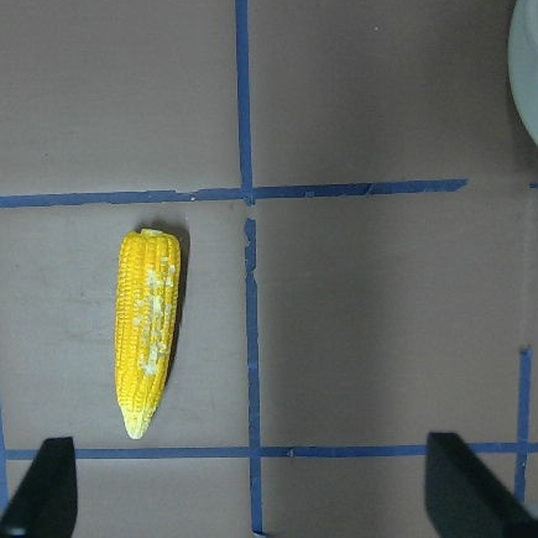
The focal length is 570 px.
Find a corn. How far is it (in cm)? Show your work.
Location: (150, 260)
Endpoints: (139, 438), (151, 230)
Span in the image = sqrt((151 - 139)^2 + (438 - 230)^2) = 208 px
Actual span: about 18.4 cm
Distance from the camera = focal length * actual span / span in the image = 570 * 18.4 / 208 = 50.4 cm
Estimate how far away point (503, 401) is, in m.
0.507
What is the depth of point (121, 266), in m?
0.470
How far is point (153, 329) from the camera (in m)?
0.467
